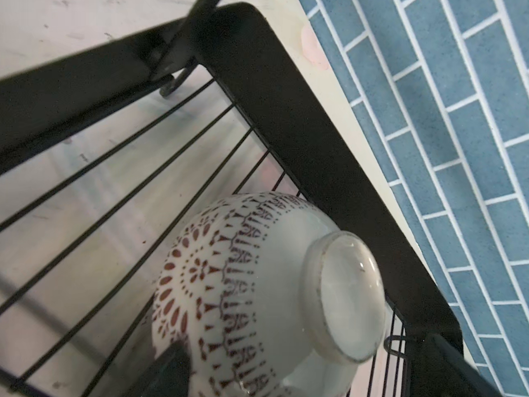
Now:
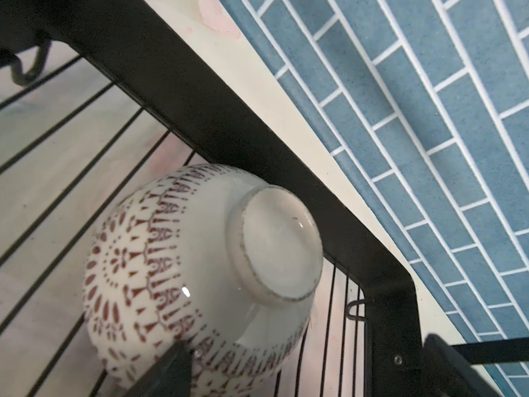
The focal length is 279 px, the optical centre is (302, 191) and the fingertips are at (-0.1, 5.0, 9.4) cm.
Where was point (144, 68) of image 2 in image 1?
[262, 96]
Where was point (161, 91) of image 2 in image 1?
[270, 117]
